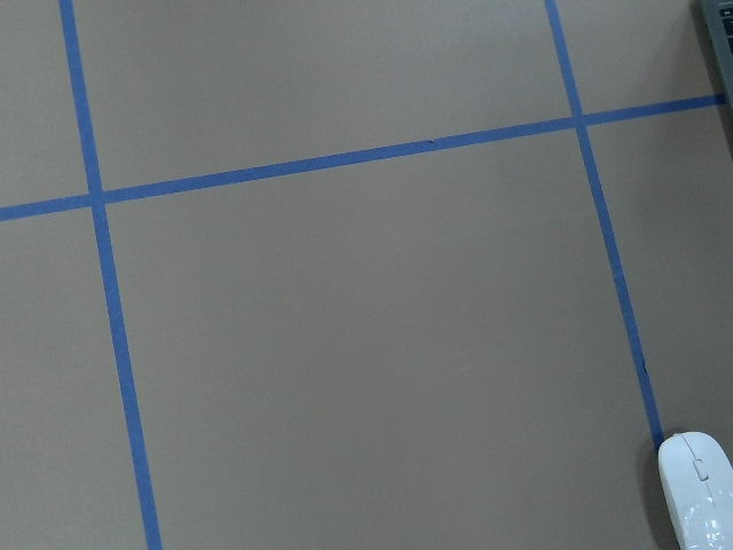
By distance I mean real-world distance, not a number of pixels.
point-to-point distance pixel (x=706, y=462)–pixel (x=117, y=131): 532mm
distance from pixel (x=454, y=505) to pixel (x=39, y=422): 317mm
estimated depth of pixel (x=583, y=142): 461mm
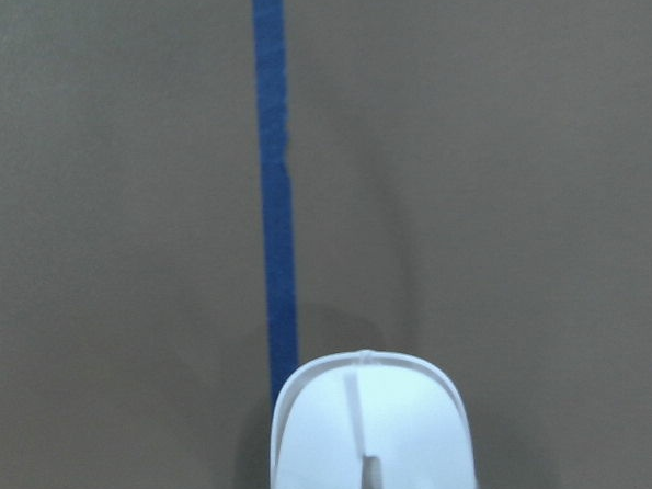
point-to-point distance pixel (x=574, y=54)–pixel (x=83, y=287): 179mm
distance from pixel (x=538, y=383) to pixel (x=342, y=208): 87mm
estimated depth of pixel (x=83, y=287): 175mm
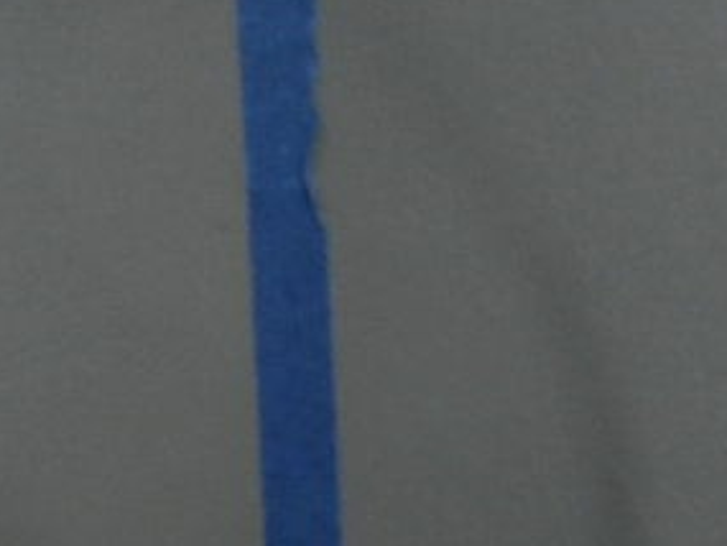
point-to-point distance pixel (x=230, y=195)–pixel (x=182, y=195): 6mm
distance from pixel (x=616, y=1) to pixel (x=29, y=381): 89mm
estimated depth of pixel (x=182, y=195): 154mm
